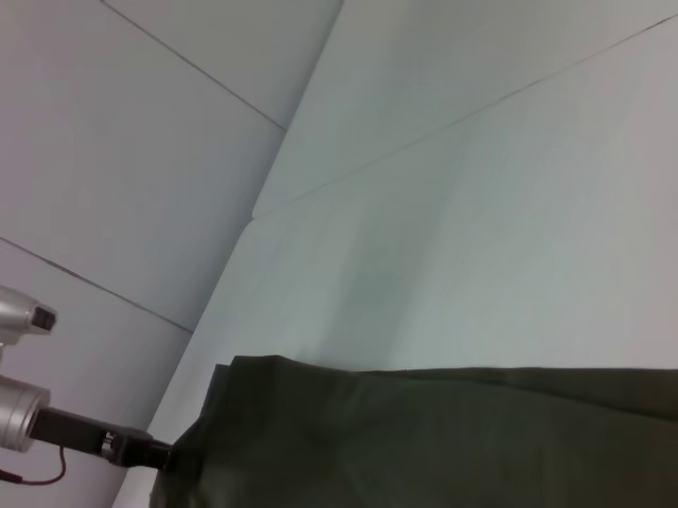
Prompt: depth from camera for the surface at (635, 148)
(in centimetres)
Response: 42 centimetres

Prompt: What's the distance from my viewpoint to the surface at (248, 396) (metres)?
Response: 0.63 metres

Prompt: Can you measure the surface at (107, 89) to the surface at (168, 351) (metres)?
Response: 0.43 metres

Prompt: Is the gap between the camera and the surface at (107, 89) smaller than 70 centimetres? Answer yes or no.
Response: No

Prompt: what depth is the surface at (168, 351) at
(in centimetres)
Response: 104 centimetres

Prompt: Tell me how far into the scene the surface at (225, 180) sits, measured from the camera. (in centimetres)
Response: 112 centimetres

